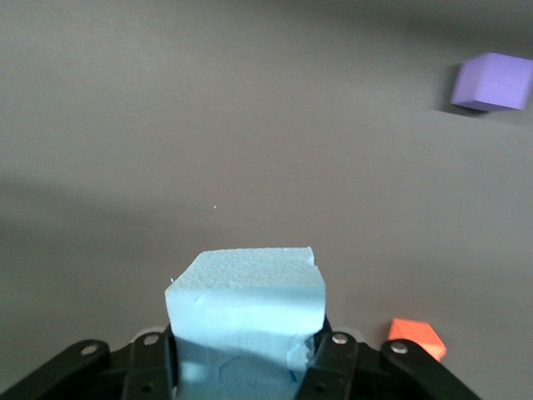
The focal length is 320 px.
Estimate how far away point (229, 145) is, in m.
0.493
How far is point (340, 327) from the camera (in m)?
0.549
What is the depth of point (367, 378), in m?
0.103
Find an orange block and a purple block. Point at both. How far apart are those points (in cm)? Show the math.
Orange block: at (417, 331), depth ≈ 51.7 cm
Purple block: at (495, 82), depth ≈ 40.7 cm
Offset in the image plane ≈ 36.4 cm
Depth offset = 51.7 − 40.7 = 11.0 cm
Straight-line distance = √(offset in the image plane² + depth offset²) = √(36.4² + 11.0²) = 38.0 cm
